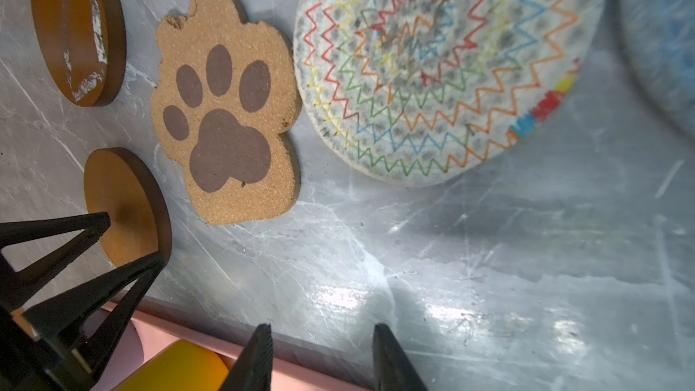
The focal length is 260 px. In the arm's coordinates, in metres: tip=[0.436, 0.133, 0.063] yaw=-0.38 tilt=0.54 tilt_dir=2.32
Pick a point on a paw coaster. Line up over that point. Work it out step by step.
Paw coaster: at (224, 103)
Spot straight below the gripper: (368, 271)
Error right in the picture ≈ -0.084 m
Error up in the picture ≈ 0.078 m
Picture right, in the arm's axes = (cos(yaw), sin(yaw)) = (cos(-0.38), sin(-0.38)) = (0.929, -0.371)
Picture up, in the arm's axes = (-sin(yaw), cos(yaw)) = (0.371, 0.929)
Move = error right × picture right + error up × picture up = -0.084 × (0.929, -0.371) + 0.078 × (0.371, 0.929) = (-0.049, 0.104) m
New position = tip + move = (0.436, 0.133) + (-0.049, 0.104) = (0.387, 0.237) m
Distance to move = √((-0.049)² + 0.104²) = 0.115 m
Lined up already (within 0.02 m)? 0.115 ≥ 0.02, so no
